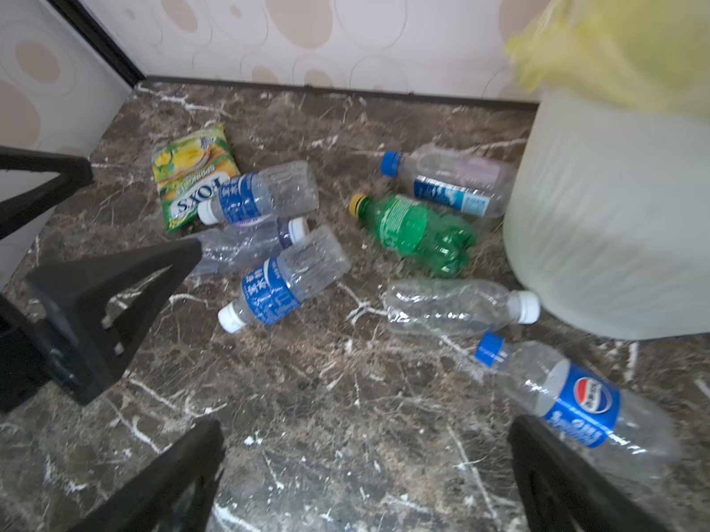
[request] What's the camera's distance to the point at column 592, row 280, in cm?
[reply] 22.2 cm.
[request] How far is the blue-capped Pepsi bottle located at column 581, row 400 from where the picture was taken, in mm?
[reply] 241 mm.
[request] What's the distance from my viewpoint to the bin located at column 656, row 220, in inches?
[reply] 5.8 in.
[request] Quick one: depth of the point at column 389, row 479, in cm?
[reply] 30.1 cm.
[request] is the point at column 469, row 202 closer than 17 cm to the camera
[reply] No.
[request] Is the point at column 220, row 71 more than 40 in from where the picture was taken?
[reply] No.
